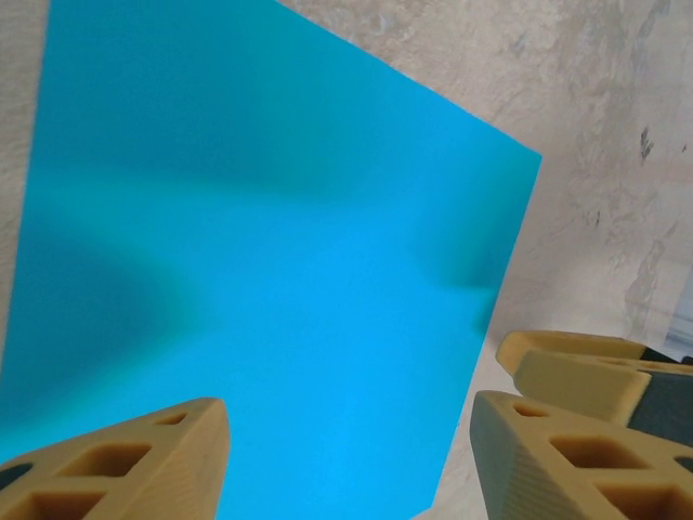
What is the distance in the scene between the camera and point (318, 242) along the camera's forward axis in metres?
0.131

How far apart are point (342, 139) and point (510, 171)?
0.100 metres

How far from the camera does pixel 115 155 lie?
89 millimetres

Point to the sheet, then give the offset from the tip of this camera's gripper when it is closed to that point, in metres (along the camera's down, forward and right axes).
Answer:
(271,282), offset (-0.027, 0.030, -0.022)

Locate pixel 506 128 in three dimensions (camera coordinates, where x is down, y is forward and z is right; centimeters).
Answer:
(-5.5, 17.9, 7.0)

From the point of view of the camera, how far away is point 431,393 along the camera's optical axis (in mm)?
200

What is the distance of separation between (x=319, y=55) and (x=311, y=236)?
50 millimetres

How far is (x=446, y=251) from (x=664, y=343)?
56.1cm

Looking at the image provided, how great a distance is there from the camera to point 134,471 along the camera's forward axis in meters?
0.062

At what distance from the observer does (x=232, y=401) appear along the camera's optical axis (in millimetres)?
127

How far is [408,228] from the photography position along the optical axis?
6.12 inches

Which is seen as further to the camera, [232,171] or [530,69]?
[530,69]

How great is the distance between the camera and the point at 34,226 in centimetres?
8.3

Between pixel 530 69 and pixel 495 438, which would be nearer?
pixel 495 438

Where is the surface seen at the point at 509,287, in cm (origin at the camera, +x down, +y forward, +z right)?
(1.6, 22.1, 8.8)

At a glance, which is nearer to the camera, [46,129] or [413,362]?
[46,129]

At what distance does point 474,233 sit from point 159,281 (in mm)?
132

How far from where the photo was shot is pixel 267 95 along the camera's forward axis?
10.7 centimetres
